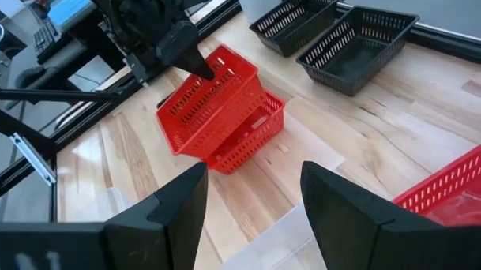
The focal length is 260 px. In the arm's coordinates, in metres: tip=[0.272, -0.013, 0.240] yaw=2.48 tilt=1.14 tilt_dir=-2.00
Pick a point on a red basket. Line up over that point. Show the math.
Red basket: at (210, 104)
Spot straight below the gripper: below the image
Offset right in the image ≈ -0.129 m
Offset up in the image ≈ 0.261 m
Image right, in the arm's axes = (cos(yaw), sin(yaw)) = (cos(2.48), sin(2.48)) = (-0.789, 0.614)
Image up, in the arm's axes = (-sin(yaw), cos(yaw)) = (-0.614, -0.789)
Move = offset right × image right + offset up × image up = -0.129 × (-0.789, 0.614) + 0.261 × (-0.614, -0.789) = (-0.058, -0.285) m
Goal = tip + move = (0.272, -0.013) + (-0.058, -0.285) = (0.214, -0.298) m
Length of the move = √((-0.058)² + (-0.285)²) = 0.291 m
Lined up before the move (within 0.02 m)? 0.291 ≥ 0.02, so no
